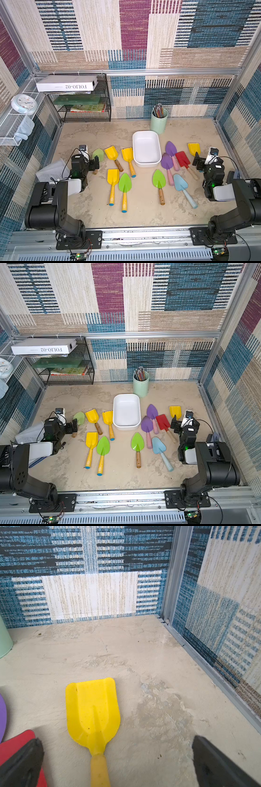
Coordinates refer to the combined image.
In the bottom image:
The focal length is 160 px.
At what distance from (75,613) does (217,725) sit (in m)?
0.429

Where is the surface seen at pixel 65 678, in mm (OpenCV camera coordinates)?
(-120, 39, 285)

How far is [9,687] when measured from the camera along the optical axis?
0.848ft

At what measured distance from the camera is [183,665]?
341 mm

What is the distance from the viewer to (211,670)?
13.49 inches

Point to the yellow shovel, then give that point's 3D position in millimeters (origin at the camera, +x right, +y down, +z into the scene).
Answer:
[93, 713], at (-54, 75, 223)

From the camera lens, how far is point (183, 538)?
0.407 m

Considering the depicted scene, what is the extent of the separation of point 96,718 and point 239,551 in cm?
34.3

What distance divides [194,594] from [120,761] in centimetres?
37.1

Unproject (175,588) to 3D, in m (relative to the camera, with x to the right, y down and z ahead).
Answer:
(0.124, -0.178, 0.462)

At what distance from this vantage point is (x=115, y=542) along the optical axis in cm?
41.0

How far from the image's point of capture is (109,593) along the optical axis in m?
0.479

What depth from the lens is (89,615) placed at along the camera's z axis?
0.490 meters

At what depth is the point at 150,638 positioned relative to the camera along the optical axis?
1.358 feet

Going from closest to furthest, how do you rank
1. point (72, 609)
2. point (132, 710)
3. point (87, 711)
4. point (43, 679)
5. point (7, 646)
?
point (87, 711), point (132, 710), point (43, 679), point (7, 646), point (72, 609)

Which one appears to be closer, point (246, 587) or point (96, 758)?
point (96, 758)

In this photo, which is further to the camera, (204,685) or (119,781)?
(204,685)

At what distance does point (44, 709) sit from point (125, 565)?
39.8cm
